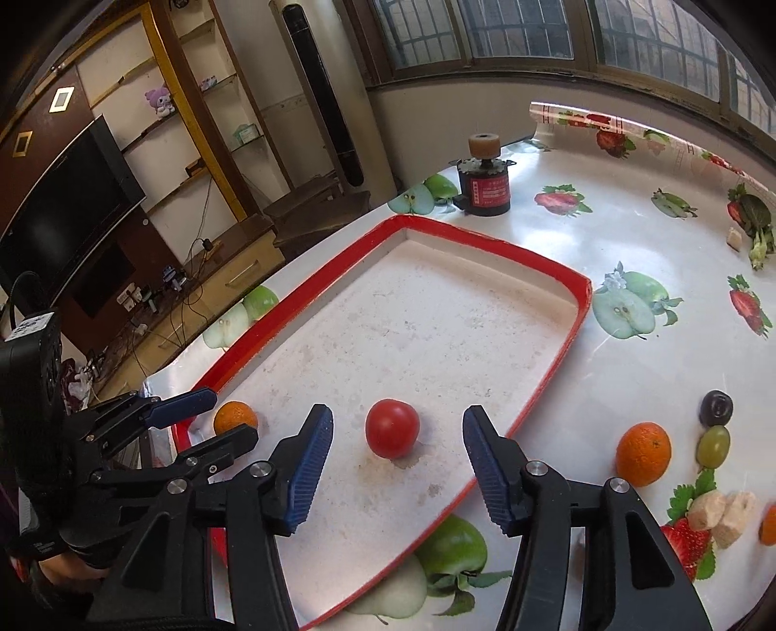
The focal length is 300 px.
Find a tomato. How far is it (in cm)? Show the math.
Pixel: (392, 428)
Edge pixels: (366, 421), (418, 437)
Apparent size = sqrt((418 - 366)^2 + (437 - 421)^2) = 54 px
True size ≈ 3.0 cm
Distance = focal length * true size / apparent size = 300 * 3.0 / 54 = 16.7 cm
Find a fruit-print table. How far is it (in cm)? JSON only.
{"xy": [631, 233], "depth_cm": 23.6}
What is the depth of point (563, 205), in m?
0.290
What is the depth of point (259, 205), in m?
1.743
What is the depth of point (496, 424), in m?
0.166
